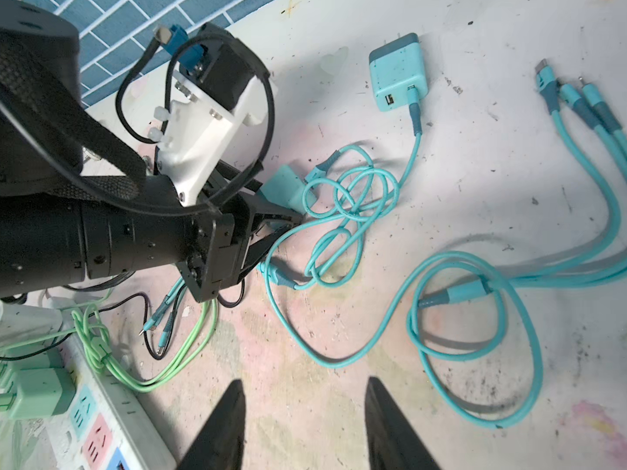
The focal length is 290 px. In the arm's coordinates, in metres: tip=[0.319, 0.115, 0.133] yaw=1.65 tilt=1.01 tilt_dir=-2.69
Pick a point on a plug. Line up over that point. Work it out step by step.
Plug: pixel (395, 62)
Going straight down, the gripper lands at: (392, 383)
Offset right in the picture ≈ 0.042 m
Offset up in the picture ≈ 0.219 m
Picture right, in the arm's axes = (cos(yaw), sin(yaw)) = (cos(1.65), sin(1.65)) = (-0.079, 0.997)
Picture up, in the arm's axes = (-sin(yaw), cos(yaw)) = (-0.997, -0.079)
Move = offset right · picture right + offset up · picture up = 0.042 · (-0.079, 0.997) + 0.219 · (-0.997, -0.079) = (-0.222, 0.025) m
Goal = tip + move = (0.319, 0.115) + (-0.222, 0.025) = (0.097, 0.140) m
Distance to move = √((-0.222)² + 0.025²) = 0.223 m
Lined up to begin with (within 0.02 m)? 0.223 ≥ 0.02, so no
